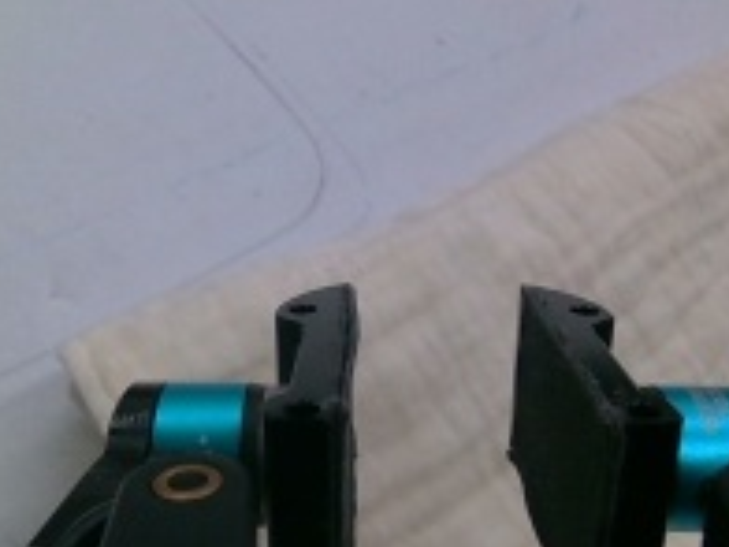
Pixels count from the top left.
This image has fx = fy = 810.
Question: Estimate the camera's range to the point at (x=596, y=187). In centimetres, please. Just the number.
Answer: 18.7

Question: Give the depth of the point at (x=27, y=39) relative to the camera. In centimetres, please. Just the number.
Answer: 20.8

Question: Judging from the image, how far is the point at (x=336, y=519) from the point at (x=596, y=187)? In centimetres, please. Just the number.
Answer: 13.3

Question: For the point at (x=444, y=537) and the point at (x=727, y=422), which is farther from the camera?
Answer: point at (x=444, y=537)

